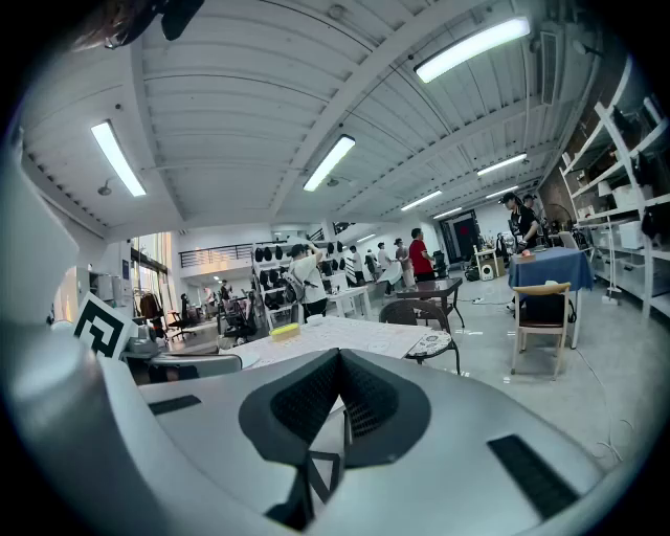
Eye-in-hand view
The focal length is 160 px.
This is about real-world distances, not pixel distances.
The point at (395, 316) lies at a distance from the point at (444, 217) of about 16.9 ft.
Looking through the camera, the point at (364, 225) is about 16.4 ft away.
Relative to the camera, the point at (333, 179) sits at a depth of 8.2 ft.
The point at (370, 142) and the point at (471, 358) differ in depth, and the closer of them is the point at (471, 358).
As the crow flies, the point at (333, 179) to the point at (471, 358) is 10.2 ft.
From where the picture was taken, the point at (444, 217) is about 15.3 ft away.
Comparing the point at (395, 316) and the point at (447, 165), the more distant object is the point at (447, 165).
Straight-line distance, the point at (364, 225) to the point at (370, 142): 9.8 ft.
